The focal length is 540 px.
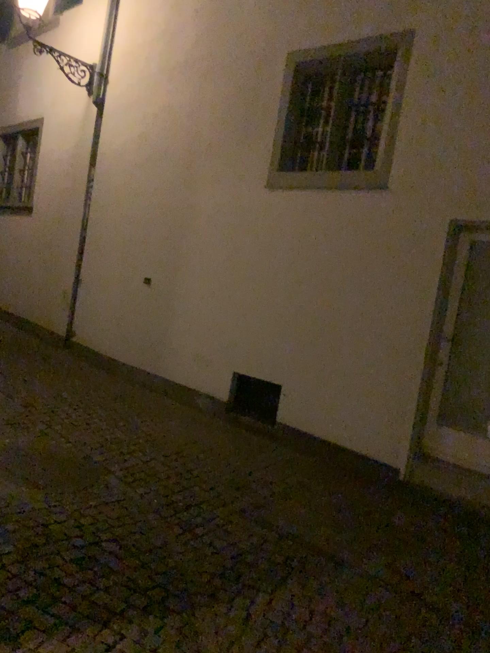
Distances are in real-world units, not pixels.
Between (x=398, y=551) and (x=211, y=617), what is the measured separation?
1.38m

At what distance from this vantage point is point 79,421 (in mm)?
4898

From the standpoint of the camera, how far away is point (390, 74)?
4.60 m

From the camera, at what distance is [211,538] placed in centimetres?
327

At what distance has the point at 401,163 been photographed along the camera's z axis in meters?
4.42

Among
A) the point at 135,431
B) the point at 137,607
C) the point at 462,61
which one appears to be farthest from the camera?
the point at 135,431

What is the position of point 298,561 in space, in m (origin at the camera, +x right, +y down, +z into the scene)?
(0.31, 1.39, 3.12)

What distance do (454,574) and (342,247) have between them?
2.64 m

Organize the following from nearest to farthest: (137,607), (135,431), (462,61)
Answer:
(137,607) → (462,61) → (135,431)

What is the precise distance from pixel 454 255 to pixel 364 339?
38.0 inches

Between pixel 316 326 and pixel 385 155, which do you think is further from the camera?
pixel 316 326

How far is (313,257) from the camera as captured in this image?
486 cm

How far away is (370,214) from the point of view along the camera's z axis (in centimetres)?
457

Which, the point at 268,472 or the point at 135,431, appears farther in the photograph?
the point at 135,431

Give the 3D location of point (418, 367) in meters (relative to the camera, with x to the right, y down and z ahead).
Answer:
(1.38, 0.38, 4.30)

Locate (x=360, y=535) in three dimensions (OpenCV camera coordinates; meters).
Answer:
(0.74, 1.39, 3.48)

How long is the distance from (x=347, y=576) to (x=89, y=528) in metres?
1.49

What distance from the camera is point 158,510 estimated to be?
350cm

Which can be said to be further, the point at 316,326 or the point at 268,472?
the point at 316,326

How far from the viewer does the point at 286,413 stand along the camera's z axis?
500 centimetres

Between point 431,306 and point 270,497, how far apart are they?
6.31 feet

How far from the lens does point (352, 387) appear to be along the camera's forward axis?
457cm

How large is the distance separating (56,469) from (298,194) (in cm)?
307
